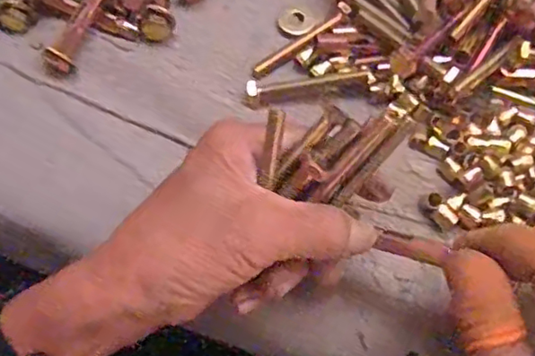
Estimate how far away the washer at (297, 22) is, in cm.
32.4
